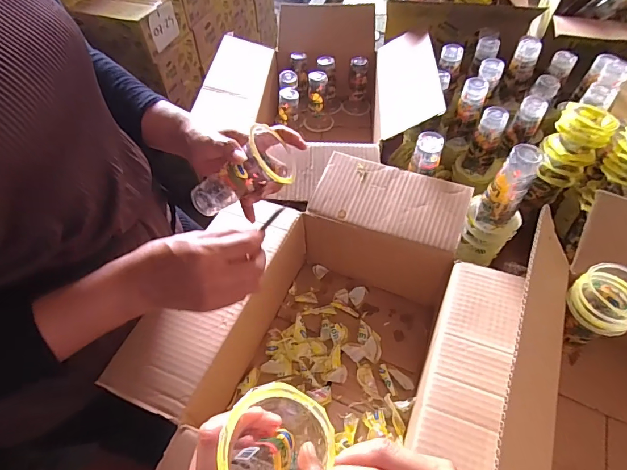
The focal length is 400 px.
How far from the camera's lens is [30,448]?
1.11 m

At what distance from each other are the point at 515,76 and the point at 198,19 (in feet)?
3.68

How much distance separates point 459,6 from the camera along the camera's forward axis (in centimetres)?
91.3

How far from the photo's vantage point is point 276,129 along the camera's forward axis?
0.47m

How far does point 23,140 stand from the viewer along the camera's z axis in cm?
32.1

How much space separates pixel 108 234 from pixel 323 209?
31.1 centimetres

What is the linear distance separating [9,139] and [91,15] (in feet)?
3.76

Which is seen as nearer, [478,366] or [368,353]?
[478,366]

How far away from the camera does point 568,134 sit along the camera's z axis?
61.9 cm

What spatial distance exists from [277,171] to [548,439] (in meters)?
0.40

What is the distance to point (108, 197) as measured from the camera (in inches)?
15.54

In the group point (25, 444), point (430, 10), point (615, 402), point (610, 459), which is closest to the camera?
point (610, 459)

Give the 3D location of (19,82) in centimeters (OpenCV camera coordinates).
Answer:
(-24.0, -12.4, 32.2)

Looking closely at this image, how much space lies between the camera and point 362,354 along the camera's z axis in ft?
1.96

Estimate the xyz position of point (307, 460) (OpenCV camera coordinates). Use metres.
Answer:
(-0.004, 0.141, 0.248)

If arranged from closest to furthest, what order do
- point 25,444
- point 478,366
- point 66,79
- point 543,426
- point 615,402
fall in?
point 66,79, point 543,426, point 478,366, point 615,402, point 25,444

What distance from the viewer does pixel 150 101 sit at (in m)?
0.51

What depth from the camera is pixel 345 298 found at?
65.5 centimetres

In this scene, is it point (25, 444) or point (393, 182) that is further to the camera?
point (25, 444)

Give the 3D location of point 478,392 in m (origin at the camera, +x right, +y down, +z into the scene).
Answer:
(0.181, 0.173, 0.438)

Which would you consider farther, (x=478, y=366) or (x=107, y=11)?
(x=107, y=11)

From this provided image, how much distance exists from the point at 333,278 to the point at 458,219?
23.0cm

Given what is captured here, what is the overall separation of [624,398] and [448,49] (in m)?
0.67
